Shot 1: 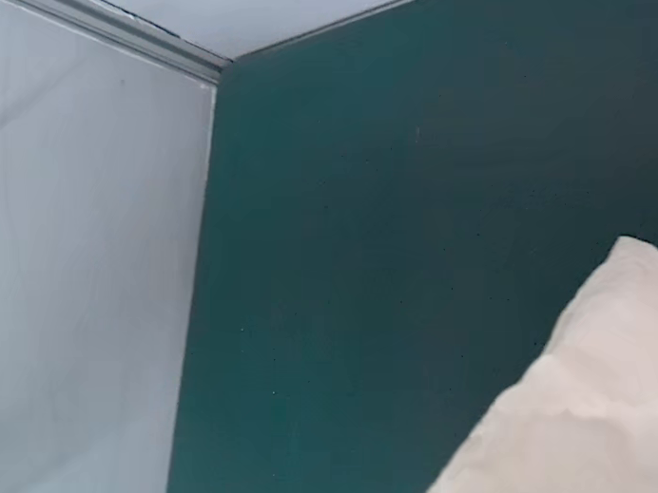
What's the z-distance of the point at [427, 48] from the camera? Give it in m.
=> 0.590 m
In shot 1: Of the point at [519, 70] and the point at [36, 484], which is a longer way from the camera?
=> the point at [36, 484]
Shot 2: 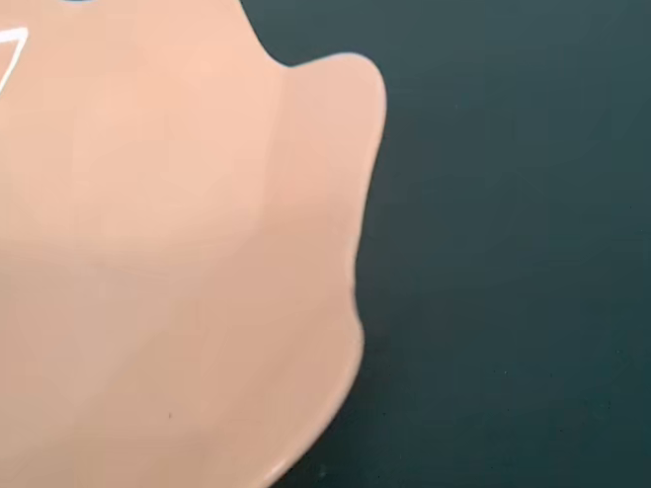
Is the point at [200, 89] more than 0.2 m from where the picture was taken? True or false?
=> true
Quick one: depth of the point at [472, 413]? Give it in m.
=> 0.195 m
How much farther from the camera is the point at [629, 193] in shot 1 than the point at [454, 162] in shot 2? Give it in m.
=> 0.150 m
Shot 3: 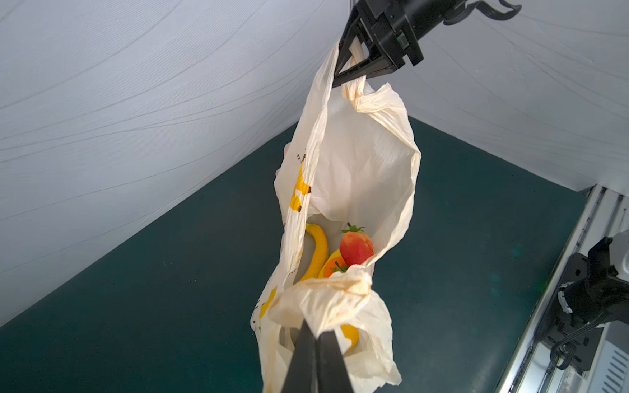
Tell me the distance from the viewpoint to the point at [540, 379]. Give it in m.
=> 0.369 m
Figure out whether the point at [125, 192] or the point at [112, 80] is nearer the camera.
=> the point at [112, 80]
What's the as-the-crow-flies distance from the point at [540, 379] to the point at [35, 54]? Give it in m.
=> 0.870 m
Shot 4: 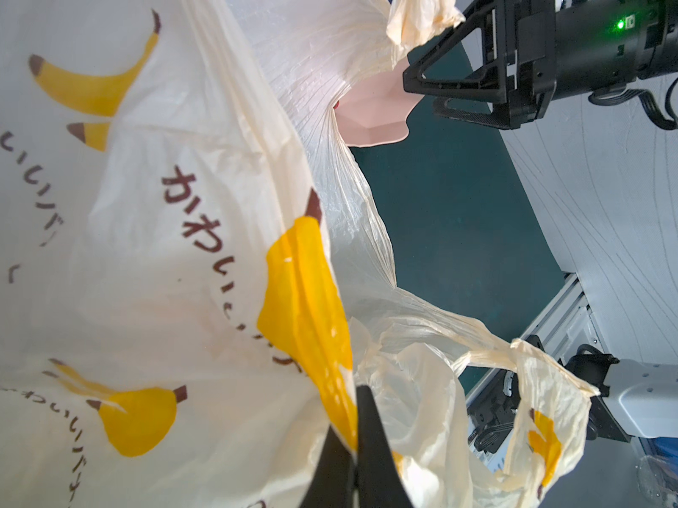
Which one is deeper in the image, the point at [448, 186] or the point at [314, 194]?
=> the point at [448, 186]
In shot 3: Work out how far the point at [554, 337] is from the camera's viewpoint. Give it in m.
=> 0.389 m
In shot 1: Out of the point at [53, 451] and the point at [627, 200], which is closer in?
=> the point at [627, 200]
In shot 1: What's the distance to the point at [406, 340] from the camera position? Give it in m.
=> 0.547 m
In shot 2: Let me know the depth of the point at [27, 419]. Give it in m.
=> 0.190 m
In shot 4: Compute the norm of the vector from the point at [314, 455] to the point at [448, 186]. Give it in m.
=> 0.438 m
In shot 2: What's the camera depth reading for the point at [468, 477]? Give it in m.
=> 0.183 m
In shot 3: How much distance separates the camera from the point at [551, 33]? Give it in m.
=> 0.457 m
